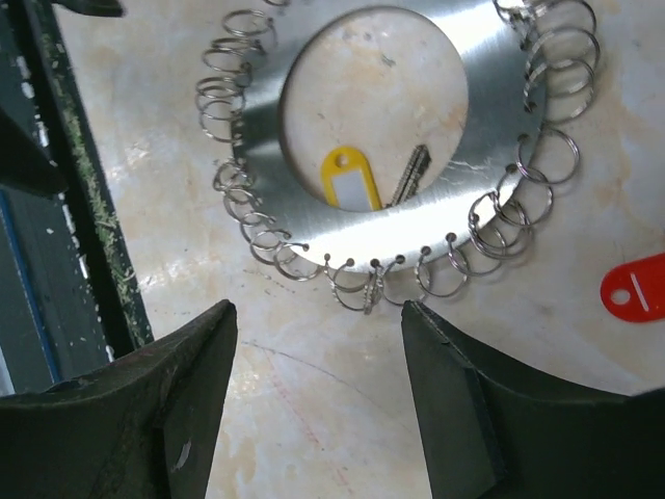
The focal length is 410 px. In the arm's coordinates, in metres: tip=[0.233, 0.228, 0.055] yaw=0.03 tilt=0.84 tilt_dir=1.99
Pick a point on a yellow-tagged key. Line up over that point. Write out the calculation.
Yellow-tagged key: pixel (349, 187)
Going straight down, the gripper lands at: (361, 285)
Gap right in the picture ~ -0.005 m
Gap up in the picture ~ 0.045 m
Picture right, in the arm's axes = (cos(yaw), sin(yaw)) = (cos(0.03), sin(0.03)) = (1.000, 0.030)
Picture up, in the arm's axes = (-sin(yaw), cos(yaw)) = (-0.030, 1.000)
Move = gap right * picture right + gap up * picture up = -0.005 * (1.000, 0.030) + 0.045 * (-0.030, 1.000) = (-0.006, 0.045) m
New position = tip + move = (0.233, 0.228) + (-0.006, 0.045) = (0.227, 0.273) m
Length of the move = sqrt((-0.006)**2 + 0.045**2) = 0.045 m
Lined up already (within 0.02 m)? 0.045 >= 0.02, so no
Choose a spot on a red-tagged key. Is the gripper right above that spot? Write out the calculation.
Red-tagged key: pixel (634, 288)
Going straight down, the gripper lands at: (361, 285)
Gap right in the picture ~ 0.105 m
Gap up in the picture ~ 0.008 m
Picture right, in the arm's axes = (cos(yaw), sin(yaw)) = (cos(0.03), sin(0.03)) = (1.000, 0.030)
Picture up, in the arm's axes = (-sin(yaw), cos(yaw)) = (-0.030, 1.000)
Move = gap right * picture right + gap up * picture up = 0.105 * (1.000, 0.030) + 0.008 * (-0.030, 1.000) = (0.105, 0.011) m
New position = tip + move = (0.233, 0.228) + (0.105, 0.011) = (0.338, 0.239) m
Length of the move = sqrt(0.105**2 + 0.011**2) = 0.106 m
Lined up (within 0.02 m)? 0.106 >= 0.02, so no
